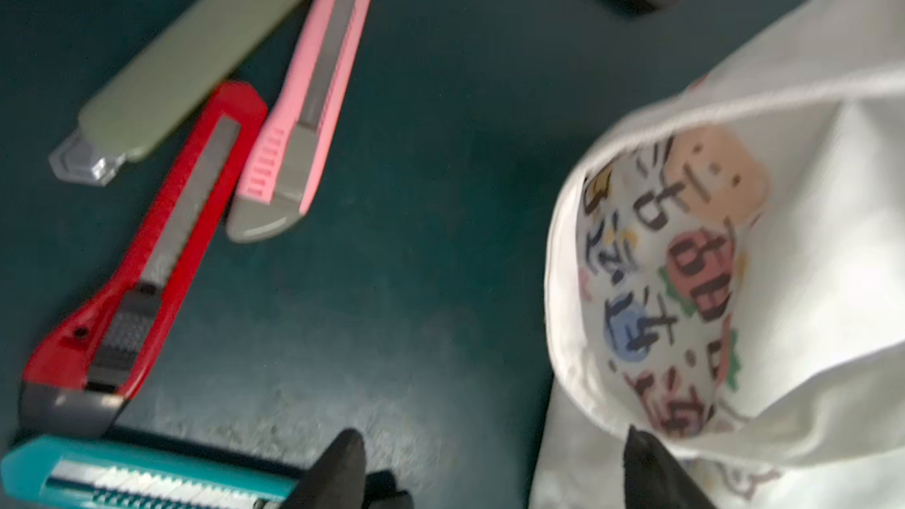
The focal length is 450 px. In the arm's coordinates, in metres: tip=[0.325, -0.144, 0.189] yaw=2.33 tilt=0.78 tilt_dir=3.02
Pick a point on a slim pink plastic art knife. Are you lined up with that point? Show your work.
Slim pink plastic art knife: pixel (316, 78)
Spot straight below the gripper: (296, 313)
Gap right in the picture ≈ 0.007 m
Gap up in the picture ≈ 0.115 m
Picture right, in the arm's axes = (cos(yaw), sin(yaw)) = (cos(2.33), sin(2.33)) = (-0.688, 0.725)
Picture up, in the arm's axes = (-sin(yaw), cos(yaw)) = (-0.725, -0.688)
Move = gap right × picture right + gap up × picture up = 0.007 × (-0.688, 0.725) + 0.115 × (-0.725, -0.688) = (-0.088, -0.074) m
Goal = tip + move = (0.325, -0.144) + (-0.088, -0.074) = (0.237, -0.218) m
Length of the move = √((-0.088)² + (-0.074)²) = 0.115 m
Lined up (within 0.02 m)? 0.115 ≥ 0.02, so no
